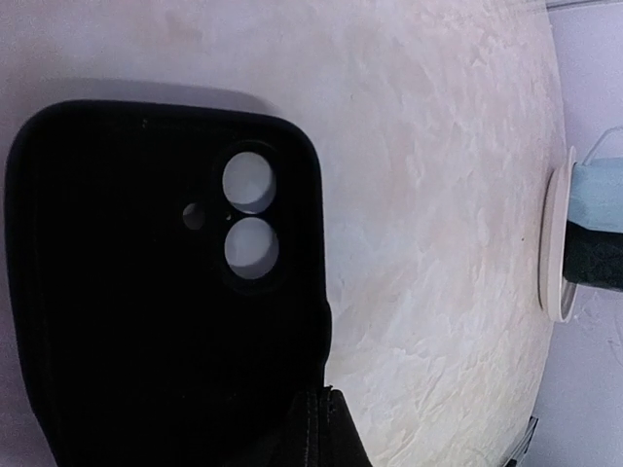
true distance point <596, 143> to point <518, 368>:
37.0 centimetres.
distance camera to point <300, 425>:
7.2 centimetres.
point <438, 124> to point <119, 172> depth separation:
8.6 centimetres.
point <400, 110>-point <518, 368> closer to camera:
Point <400, 110>.
